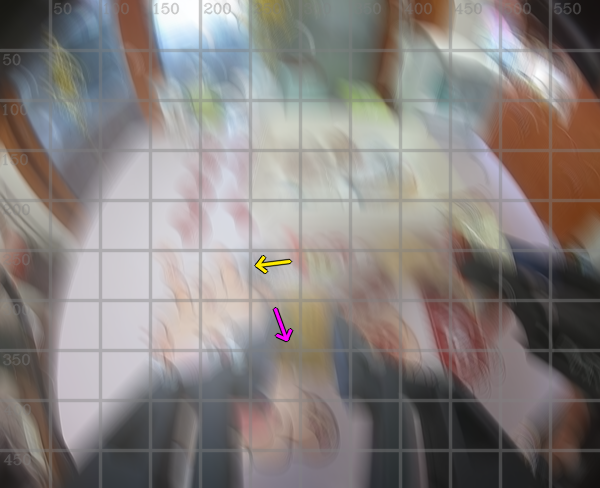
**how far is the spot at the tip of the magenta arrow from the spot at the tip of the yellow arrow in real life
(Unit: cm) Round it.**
18 cm

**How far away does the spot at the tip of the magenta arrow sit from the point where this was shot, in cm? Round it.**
11 cm

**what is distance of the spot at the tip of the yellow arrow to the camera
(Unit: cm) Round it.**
28 cm

